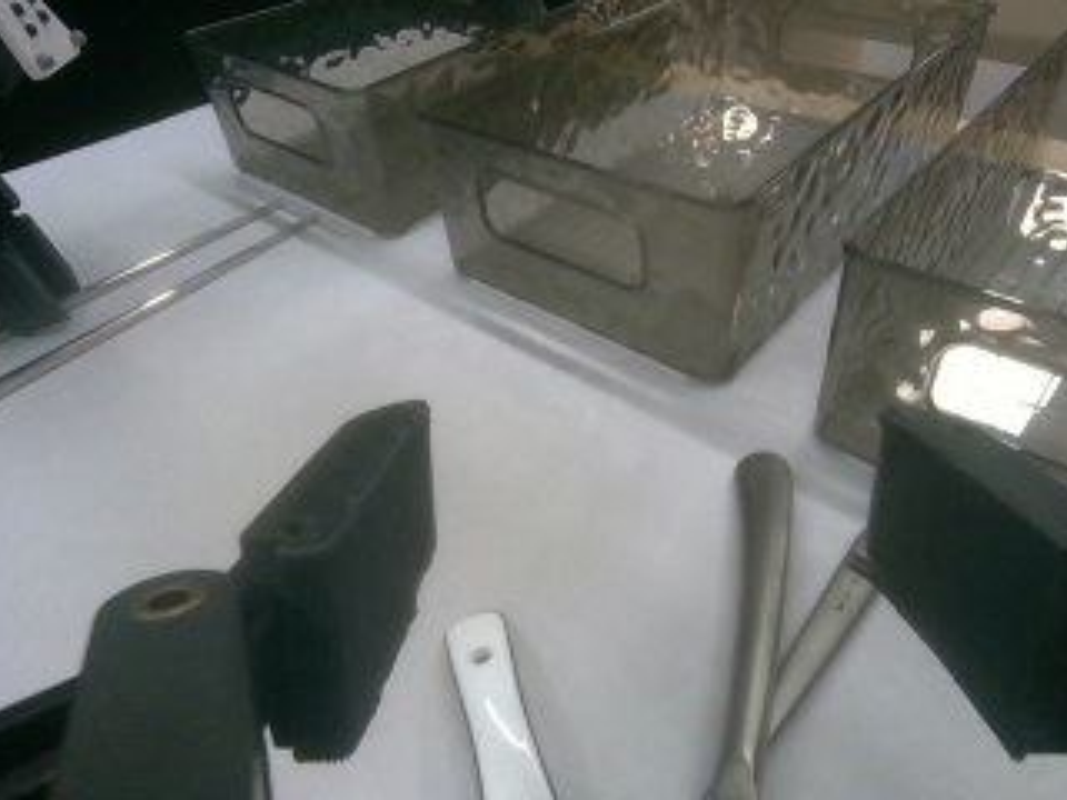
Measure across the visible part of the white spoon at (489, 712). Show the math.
Actual span: about 1.4 cm
Edges: (467, 719), (522, 704)
Span in pixels = sqrt((522 - 467)^2 + (719 - 704)^2) = 57 px
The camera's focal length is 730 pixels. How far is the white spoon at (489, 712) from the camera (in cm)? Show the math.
Depth = focal length * actual span / span in pixels = 730 * 1.4 / 57 = 17.9 cm
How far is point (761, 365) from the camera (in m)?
0.288
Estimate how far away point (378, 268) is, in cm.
35.5
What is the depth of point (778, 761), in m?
0.179
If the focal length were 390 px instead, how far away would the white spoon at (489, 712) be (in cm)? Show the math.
Depth = focal length * actual span / span in pixels = 390 * 1.4 / 57 = 9.6 cm
